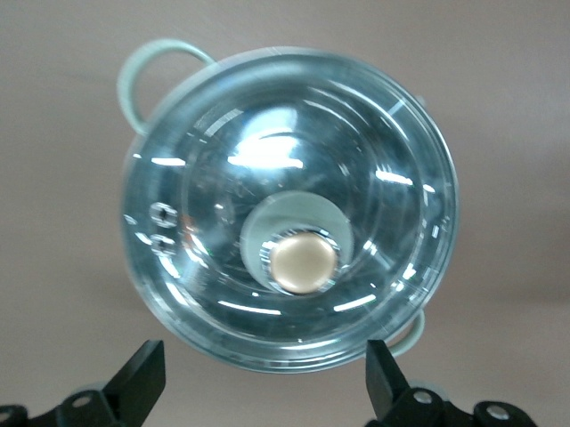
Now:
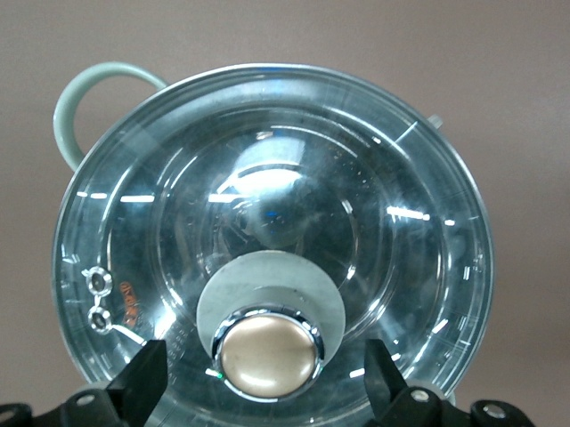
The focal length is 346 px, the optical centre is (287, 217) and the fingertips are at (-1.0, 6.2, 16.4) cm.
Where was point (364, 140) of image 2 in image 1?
[361, 114]
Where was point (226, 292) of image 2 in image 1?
[267, 221]
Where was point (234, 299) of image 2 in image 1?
[274, 226]
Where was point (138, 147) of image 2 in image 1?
[195, 111]
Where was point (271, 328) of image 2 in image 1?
[306, 242]
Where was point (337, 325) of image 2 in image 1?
[346, 247]
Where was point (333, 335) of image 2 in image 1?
[344, 256]
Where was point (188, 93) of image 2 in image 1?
[239, 69]
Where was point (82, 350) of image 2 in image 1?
[143, 276]
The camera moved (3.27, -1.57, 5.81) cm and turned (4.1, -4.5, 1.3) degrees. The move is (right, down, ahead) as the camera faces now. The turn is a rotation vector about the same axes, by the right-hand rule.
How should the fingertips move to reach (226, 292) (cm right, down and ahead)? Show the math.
In image 1: (267, 221)
Lens distortion: small
Corrected for the turn = (267, 221) rotated by (-4.1, 4.5, -1.3) degrees = (295, 246)
Parallax in x = 295 - 226 = 69 px
Pixels from centre = 295 - 287 = 8 px
Depth = (focal length * move right - pixels from centre * move ahead) / parallax = (346 * 3.27 - 8 * 5.81) / 69 = (1131.42 - 46.48) / 69 = 1084.94 / 69 = 15.7 cm
Right of the camera = (x - centre x) * depth / focal length = (226 - 287) * 15.7 / 346 = -2.8 cm
Down from the camera = (y - centre y) * depth / focal length = (292 - 217) * 15.7 / 346 = 3.4 cm
Offset = (right, down, depth) - fingertips = (-2.8, 3.4, 15.7) - (-1.0, 6.2, 16.4) = (-1.8, -2.8, -0.7) cm
Between the fingers? no
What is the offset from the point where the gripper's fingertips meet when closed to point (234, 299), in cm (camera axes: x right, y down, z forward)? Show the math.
In image 1: (274, 226)
Lens distortion: small
Corrected for the turn = (274, 226) rotated by (-4.1, 4.5, -1.3) degrees = (302, 251)
Parallax in x = 302 - 234 = 68 px
Pixels from centre = 302 - 287 = 15 px
Depth = (focal length * move right - pixels from centre * move ahead) / parallax = (346 * 3.27 - 15 * 5.81) / 68 = (1131.42 - 87.15) / 68 = 1044.27 / 68 = 15.4 cm
Right of the camera = (x - centre x) * depth / focal length = (234 - 287) * 15.4 / 346 = -2.4 cm
Down from the camera = (y - centre y) * depth / focal length = (299 - 217) * 15.4 / 346 = 3.6 cm
Offset = (right, down, depth) - fingertips = (-2.4, 3.6, 15.4) - (-1.0, 6.2, 16.4) = (-1.4, -2.6, -1.0) cm
Between the fingers? no
